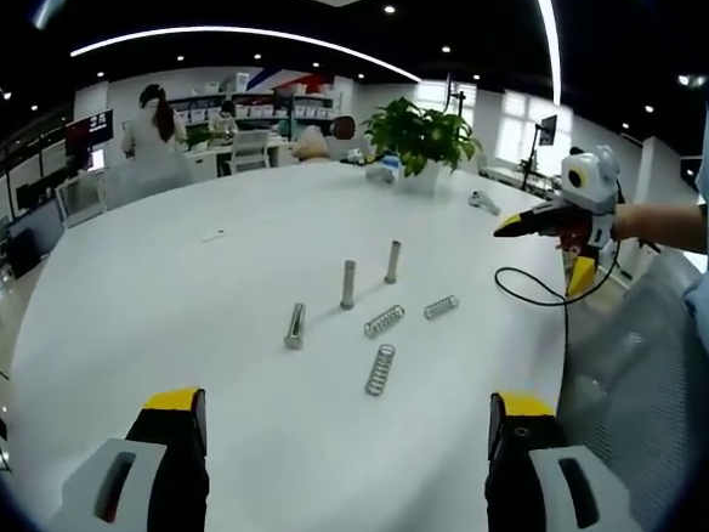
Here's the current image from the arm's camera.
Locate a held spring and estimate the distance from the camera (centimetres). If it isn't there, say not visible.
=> not visible
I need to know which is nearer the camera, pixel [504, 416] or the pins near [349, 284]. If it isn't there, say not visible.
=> Pixel [504, 416] is nearer.
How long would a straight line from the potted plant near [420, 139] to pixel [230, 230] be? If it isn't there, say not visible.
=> About 62.0 cm apart.
